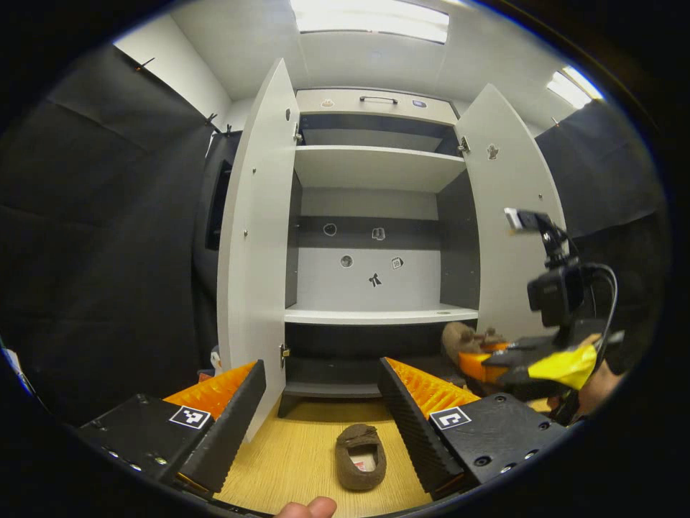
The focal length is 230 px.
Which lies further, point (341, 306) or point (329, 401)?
point (341, 306)

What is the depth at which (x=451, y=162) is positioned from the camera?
0.52 m

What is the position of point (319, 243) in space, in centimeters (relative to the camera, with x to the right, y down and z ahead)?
(-8.3, -5.7, 74.3)

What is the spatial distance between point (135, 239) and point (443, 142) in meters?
1.07

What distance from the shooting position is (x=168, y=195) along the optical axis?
2.148ft

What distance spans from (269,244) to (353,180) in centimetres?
45.8

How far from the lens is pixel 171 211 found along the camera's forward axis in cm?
67.7

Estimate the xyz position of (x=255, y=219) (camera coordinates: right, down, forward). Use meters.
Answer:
(-0.116, -0.060, 0.280)

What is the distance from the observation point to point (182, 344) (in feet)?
2.20

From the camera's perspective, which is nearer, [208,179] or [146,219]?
[146,219]

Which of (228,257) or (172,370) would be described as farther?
(172,370)

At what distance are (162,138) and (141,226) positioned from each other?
1.333 feet

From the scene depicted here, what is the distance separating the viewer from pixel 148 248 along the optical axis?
0.57 m

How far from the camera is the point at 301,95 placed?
1.745 ft

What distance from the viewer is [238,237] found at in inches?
9.06

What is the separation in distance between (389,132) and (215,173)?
0.80 metres

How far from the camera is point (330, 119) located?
565mm

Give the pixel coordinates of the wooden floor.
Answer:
[295,460]
